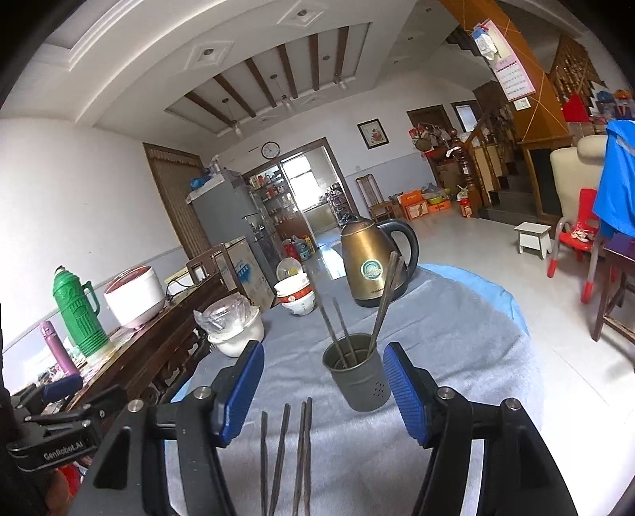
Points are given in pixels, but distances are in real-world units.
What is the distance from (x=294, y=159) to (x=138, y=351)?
15.229 feet

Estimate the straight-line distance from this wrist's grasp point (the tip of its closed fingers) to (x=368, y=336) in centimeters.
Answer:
24.2

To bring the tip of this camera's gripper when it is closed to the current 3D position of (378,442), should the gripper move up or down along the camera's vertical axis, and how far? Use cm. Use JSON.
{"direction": "down", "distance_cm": 17.9}

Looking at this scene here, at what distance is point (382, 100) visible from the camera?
381.1 cm

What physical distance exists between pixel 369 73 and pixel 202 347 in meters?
4.560

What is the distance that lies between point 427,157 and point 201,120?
165.59 inches

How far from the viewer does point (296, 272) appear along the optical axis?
285.2 centimetres

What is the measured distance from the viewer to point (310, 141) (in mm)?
4171

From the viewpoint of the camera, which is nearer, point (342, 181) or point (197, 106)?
point (197, 106)

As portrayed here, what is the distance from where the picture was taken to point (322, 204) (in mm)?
4811

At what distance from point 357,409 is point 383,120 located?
510.7 centimetres

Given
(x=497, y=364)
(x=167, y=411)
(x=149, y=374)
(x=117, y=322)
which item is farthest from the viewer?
(x=117, y=322)

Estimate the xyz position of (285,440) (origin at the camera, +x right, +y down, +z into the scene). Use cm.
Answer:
(-5.7, 25.4, 32.3)

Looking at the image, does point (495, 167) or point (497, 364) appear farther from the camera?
point (495, 167)

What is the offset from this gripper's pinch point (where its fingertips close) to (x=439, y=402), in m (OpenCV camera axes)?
(0.041, 0.007, -0.058)

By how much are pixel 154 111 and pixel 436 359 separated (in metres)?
3.106

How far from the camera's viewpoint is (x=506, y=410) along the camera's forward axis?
61 millimetres

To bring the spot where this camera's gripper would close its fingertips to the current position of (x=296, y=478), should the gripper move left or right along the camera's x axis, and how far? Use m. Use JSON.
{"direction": "left", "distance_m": 0.035}

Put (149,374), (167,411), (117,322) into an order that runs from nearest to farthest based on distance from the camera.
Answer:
(167,411) < (149,374) < (117,322)

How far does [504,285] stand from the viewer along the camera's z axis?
1292 mm

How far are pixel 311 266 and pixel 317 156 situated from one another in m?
2.262

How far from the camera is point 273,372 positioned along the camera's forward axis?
0.526 m

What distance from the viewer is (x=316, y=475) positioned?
0.806ft

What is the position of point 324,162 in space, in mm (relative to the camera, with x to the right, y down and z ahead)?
(70, -2292, 4411)

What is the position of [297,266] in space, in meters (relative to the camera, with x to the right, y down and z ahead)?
(-0.288, -0.161, 2.899)

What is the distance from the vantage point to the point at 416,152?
419.5cm

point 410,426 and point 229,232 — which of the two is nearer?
point 410,426
